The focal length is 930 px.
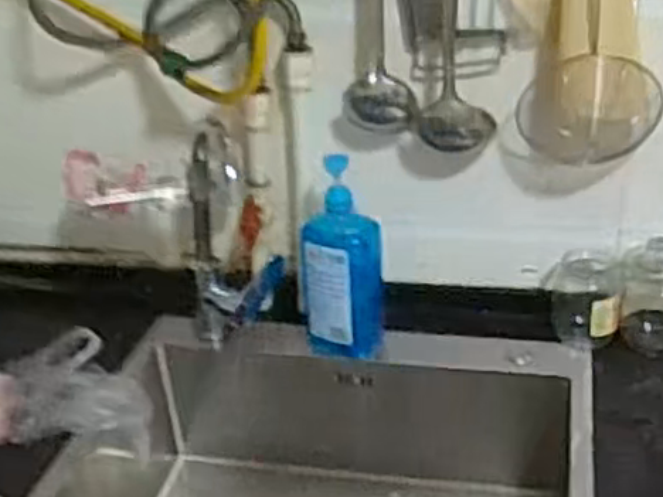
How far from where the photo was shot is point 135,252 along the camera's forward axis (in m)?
1.423

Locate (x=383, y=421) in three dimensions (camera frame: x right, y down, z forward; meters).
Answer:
(0.075, 0.249, 1.333)

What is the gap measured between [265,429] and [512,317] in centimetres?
39.0

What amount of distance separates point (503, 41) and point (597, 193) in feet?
0.818

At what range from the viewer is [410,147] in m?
1.178

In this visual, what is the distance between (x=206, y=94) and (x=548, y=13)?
0.426m

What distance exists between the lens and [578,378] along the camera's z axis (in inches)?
45.28

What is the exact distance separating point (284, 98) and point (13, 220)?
480mm

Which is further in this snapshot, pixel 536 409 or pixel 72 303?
pixel 72 303

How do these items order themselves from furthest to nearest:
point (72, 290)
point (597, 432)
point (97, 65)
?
point (72, 290)
point (97, 65)
point (597, 432)

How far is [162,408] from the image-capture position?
1.290 meters

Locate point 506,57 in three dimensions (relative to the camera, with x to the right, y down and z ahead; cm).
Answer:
(20.9, -22.9, 110.9)

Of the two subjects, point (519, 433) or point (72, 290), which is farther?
point (72, 290)

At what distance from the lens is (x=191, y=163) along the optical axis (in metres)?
1.179

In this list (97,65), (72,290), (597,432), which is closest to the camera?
(597,432)

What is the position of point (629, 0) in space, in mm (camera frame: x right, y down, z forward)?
(325, -270, 1007)

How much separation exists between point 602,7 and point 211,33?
0.471 metres

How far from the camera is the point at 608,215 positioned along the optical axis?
1.204 m

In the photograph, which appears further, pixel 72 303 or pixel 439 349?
pixel 72 303

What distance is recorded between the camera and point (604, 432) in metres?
1.058

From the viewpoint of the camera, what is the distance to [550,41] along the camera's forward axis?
41.59 inches

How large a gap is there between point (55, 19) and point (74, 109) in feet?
0.665

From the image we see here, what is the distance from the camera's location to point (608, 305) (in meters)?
1.178
